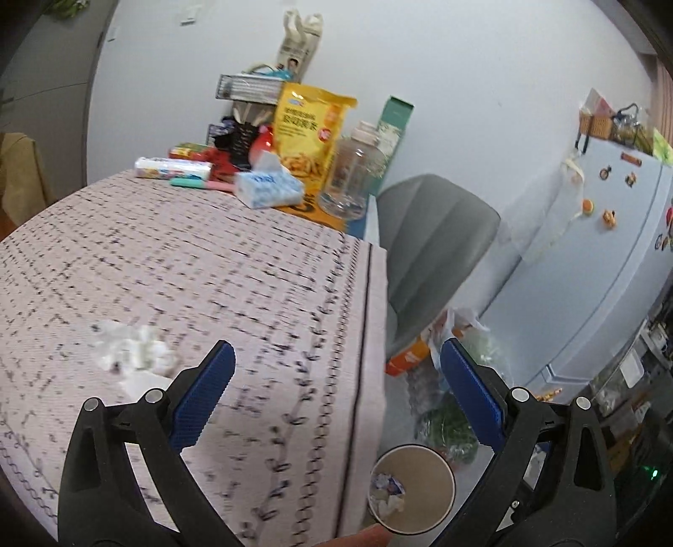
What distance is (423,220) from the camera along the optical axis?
2.750 feet

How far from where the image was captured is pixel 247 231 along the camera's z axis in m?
0.424

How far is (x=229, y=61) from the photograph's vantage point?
2.395ft

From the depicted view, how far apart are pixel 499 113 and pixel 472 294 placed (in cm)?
82.1

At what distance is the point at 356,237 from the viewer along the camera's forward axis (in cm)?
53.7

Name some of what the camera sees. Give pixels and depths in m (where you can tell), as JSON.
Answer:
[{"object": "crumpled tissue", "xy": [135, 351], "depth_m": 0.160}, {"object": "table", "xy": [253, 274], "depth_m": 0.341}, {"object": "fridge", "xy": [589, 261]}]

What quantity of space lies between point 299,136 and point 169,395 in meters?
0.666

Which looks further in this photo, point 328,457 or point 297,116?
point 297,116

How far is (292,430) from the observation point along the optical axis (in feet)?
0.627

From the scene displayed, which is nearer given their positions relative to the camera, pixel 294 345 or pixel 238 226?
pixel 294 345

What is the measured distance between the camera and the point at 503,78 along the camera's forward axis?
0.614m

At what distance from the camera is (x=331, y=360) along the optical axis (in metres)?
0.271

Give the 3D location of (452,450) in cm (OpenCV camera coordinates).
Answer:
(45.0, 70.0, 74.8)

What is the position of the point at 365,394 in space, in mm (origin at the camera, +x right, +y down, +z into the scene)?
(30, 131, 247)

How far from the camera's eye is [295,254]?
1.360 feet

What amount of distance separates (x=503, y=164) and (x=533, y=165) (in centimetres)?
15.6

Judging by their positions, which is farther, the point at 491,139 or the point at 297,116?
the point at 491,139

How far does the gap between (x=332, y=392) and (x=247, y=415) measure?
0.087m
